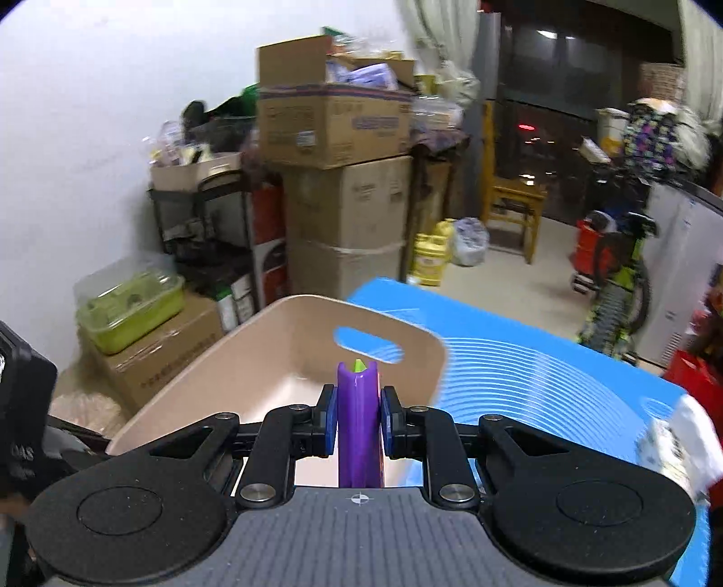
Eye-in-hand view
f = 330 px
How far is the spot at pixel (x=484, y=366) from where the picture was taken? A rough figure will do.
19 inches, roughly.
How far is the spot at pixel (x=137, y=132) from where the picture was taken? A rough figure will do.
33 inches, roughly.
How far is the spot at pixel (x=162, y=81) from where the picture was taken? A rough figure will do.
32 inches, roughly.
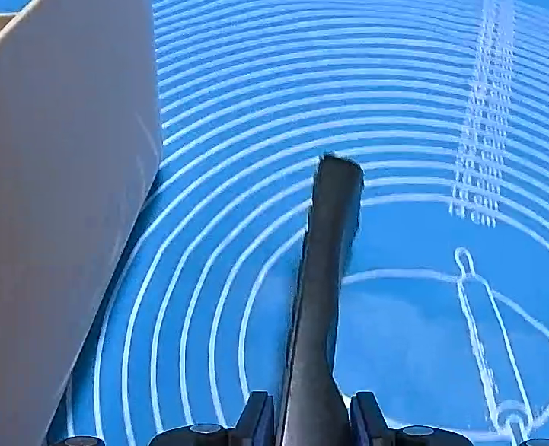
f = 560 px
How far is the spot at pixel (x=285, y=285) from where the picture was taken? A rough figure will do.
8 inches, roughly.
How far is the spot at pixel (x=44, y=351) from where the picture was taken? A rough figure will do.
6 inches, roughly.
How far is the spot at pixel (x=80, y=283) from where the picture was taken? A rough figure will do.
7 inches, roughly.
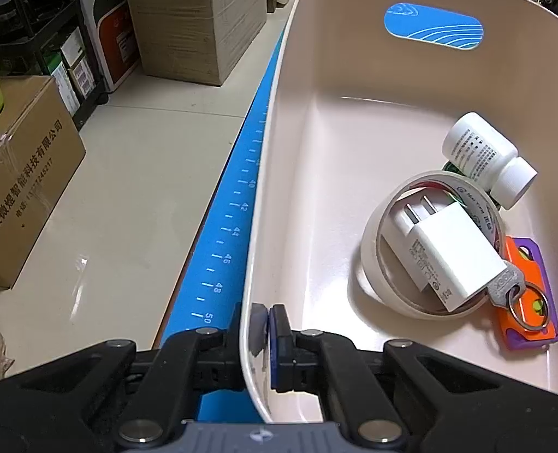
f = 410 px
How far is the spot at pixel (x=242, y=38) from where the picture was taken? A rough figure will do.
42 inches, roughly.
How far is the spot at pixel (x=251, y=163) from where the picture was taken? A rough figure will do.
11 inches, roughly.
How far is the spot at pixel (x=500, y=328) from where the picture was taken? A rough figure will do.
8 inches, roughly.
